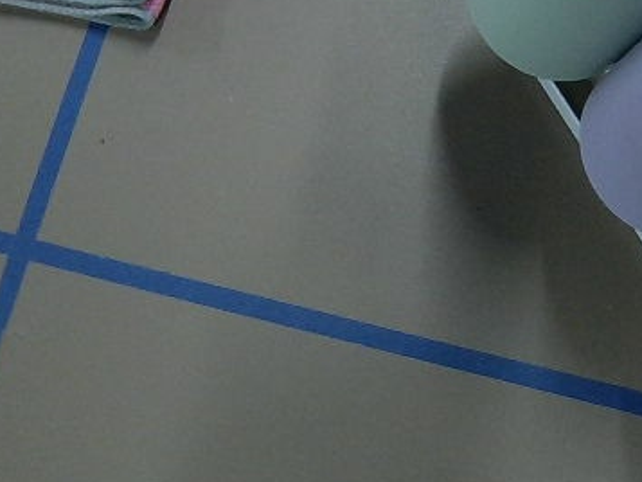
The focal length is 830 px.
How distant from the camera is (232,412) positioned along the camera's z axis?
37.6 centimetres

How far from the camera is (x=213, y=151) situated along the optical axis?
0.397 m

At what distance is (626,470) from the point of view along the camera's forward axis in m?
0.346

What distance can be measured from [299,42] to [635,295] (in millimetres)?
196

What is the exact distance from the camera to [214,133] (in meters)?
0.398

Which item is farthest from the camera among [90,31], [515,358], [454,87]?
[90,31]

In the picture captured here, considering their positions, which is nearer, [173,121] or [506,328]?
[506,328]

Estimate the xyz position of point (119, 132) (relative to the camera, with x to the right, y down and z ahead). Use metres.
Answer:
(-0.094, -0.052, 0.405)

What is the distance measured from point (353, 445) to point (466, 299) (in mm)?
81

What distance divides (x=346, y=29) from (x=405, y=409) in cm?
18.0

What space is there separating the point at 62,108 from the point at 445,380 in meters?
0.222

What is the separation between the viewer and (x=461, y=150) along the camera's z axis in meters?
0.379

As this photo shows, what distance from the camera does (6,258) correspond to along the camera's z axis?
40.3cm

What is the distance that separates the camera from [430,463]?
359mm

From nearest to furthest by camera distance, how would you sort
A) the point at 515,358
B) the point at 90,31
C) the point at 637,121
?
the point at 637,121 < the point at 515,358 < the point at 90,31

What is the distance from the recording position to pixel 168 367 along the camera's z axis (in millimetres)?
383

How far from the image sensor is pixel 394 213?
0.379 metres

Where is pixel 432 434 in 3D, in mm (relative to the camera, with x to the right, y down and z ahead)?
(49, 84, 361)

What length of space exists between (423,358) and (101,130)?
0.186m

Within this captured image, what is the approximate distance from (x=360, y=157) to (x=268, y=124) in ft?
0.152

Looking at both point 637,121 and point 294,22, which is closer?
point 637,121

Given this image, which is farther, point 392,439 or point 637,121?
point 392,439

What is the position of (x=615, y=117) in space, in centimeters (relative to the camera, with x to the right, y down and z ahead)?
(10.1, -4.2, 27.6)
